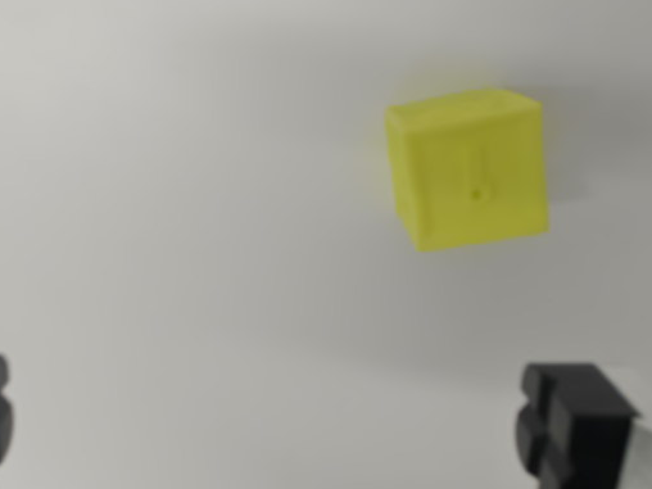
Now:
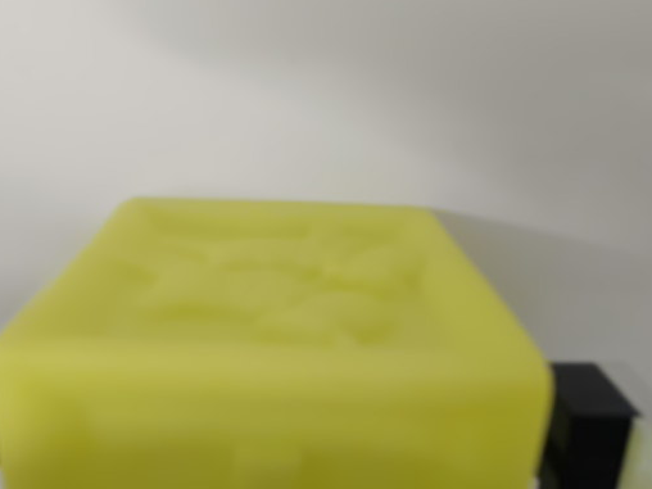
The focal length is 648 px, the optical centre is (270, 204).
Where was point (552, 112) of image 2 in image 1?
[535, 37]
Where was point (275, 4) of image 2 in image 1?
[429, 23]
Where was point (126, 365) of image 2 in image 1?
[433, 124]
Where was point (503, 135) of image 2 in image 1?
[519, 49]
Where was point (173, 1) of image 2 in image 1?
[394, 31]
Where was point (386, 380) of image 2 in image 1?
[500, 114]
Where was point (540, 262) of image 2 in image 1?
[544, 93]
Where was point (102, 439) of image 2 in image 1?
[429, 146]
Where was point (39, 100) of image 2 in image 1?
[351, 76]
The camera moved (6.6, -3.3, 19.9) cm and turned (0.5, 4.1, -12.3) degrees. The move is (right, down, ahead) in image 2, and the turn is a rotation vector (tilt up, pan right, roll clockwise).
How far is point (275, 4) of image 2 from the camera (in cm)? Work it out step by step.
Match in image 1: (429, 23)
Lens distortion: small
Without the rotation = (429, 23) rotated by (-0.5, -4.1, 12.3) degrees = (414, 64)
Disparity in x = 414 - 275 = 139 px
Pixels from centre = 414 - 270 = 144 px
Depth = (focal length * move right - pixels from centre * move ahead) / disparity = (648 * 6.6 - 144 * 19.9) / 139 = (4276.8 - 2865.6) / 139 = 1411.2 / 139 = 10.2 cm
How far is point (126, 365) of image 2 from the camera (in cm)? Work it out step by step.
Match in image 1: (433, 124)
Lens distortion: small
Without the rotation = (433, 124) rotated by (-0.5, -4.1, 12.3) degrees = (397, 162)
Disparity in x = 397 - 126 = 271 px
Pixels from centre = 397 - 270 = 127 px
Depth = (focal length * move right - pixels from centre * move ahead) / disparity = (648 * 6.6 - 127 * 19.9) / 271 = (4276.8 - 2527.3) / 271 = 1749.5 / 271 = 6.5 cm
